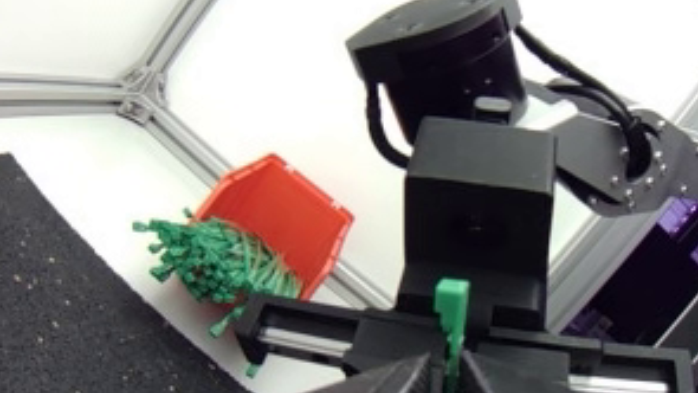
Input: If I'm looking through this camera, how far away is pixel (93, 124)? Report lengths in cm. Roughly is fine.
Output: 72cm
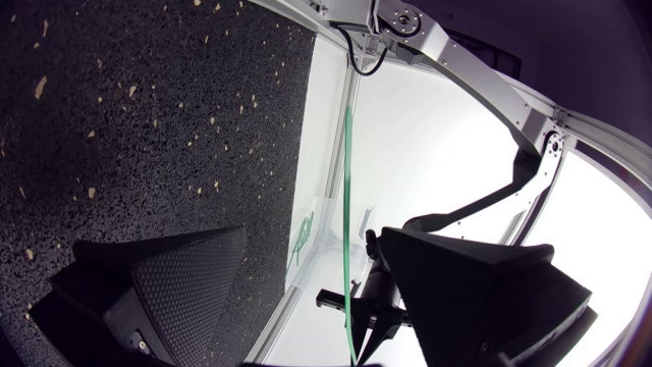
Input: If I'm looking through this camera, how far away is pixel (194, 119)? Report lengths in cm. Roughly is fine.
Output: 14cm
